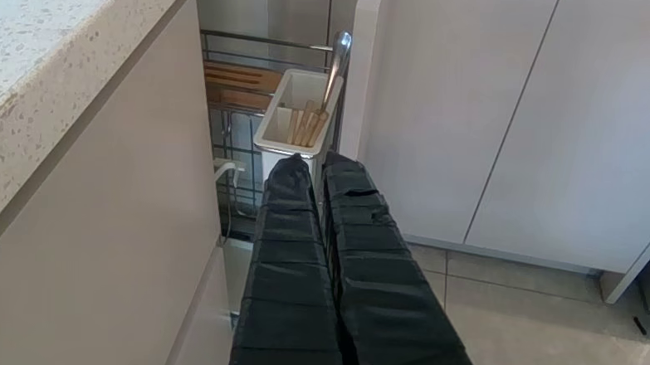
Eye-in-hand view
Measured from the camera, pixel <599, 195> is 38.7 in away.
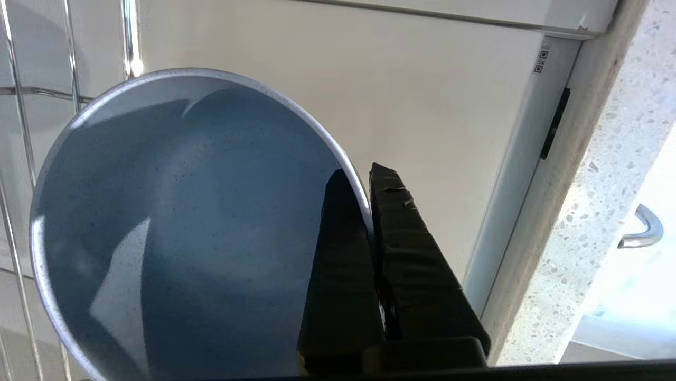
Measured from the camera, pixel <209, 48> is 10.2 in away.
